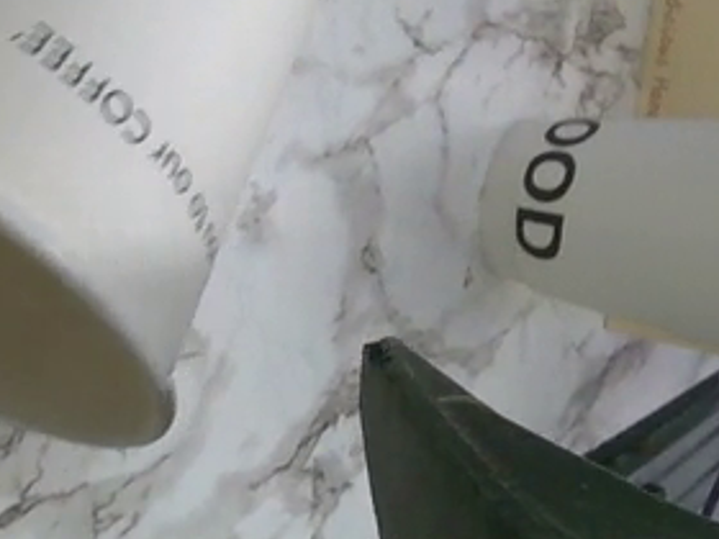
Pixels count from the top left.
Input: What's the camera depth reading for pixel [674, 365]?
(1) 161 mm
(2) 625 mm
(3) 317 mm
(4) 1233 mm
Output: 2
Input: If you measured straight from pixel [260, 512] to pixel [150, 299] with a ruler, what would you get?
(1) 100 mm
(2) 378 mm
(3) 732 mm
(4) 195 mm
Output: 4
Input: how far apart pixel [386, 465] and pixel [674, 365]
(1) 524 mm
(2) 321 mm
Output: 1
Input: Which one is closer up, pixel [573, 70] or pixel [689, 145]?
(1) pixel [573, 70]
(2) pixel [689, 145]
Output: 2
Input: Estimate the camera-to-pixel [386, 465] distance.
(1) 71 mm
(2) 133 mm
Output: 2
